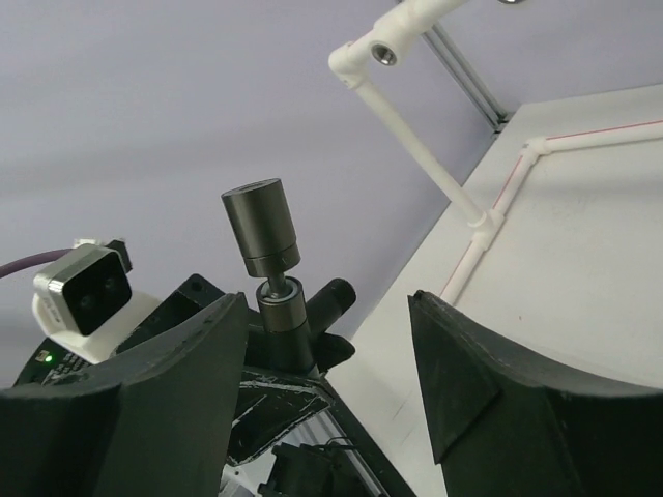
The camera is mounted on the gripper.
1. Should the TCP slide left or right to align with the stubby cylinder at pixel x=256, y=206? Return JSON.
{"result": "left"}
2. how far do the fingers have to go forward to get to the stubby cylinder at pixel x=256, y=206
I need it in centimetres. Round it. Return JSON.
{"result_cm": 4}
